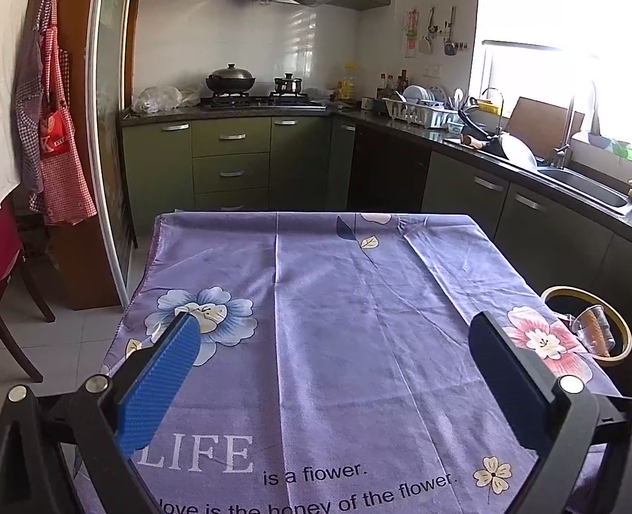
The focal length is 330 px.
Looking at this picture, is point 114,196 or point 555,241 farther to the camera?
point 114,196

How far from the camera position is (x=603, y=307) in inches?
19.26

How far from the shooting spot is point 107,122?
3.894 ft

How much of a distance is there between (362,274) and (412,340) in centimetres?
14.6

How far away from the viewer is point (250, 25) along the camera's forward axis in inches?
72.08

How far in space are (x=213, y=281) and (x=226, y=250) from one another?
86 millimetres

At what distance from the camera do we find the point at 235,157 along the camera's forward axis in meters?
1.791

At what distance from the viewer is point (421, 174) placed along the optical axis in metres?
1.312

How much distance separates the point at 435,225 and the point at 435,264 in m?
0.129

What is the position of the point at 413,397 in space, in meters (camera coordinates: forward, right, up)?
(0.300, 0.096, -0.145)

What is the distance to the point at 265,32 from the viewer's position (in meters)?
1.899

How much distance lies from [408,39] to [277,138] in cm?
115.8

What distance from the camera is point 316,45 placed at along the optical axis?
209.6 centimetres

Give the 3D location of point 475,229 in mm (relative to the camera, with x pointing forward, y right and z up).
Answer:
(623, 333, 52)

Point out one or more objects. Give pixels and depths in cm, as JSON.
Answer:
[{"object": "table", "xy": [337, 292], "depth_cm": 45.0}, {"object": "cup", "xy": [587, 321], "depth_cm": 47.1}]

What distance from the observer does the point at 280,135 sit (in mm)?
1836

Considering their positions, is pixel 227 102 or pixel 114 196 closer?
pixel 114 196

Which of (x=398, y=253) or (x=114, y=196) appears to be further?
(x=114, y=196)
